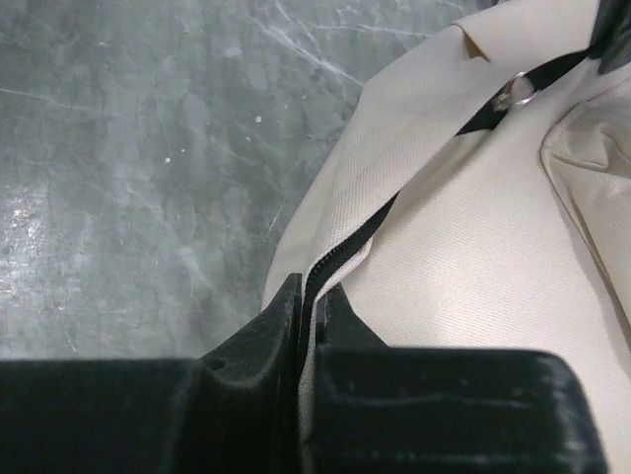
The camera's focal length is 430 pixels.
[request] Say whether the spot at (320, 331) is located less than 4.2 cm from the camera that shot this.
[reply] no
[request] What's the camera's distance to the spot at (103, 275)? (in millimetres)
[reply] approx. 168 mm
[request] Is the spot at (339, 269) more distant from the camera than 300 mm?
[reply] no
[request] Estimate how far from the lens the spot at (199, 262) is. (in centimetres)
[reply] approx. 17.9 cm
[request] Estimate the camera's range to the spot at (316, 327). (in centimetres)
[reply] approx. 9.9 cm
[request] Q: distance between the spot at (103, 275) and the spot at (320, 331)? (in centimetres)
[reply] approx. 11.0 cm
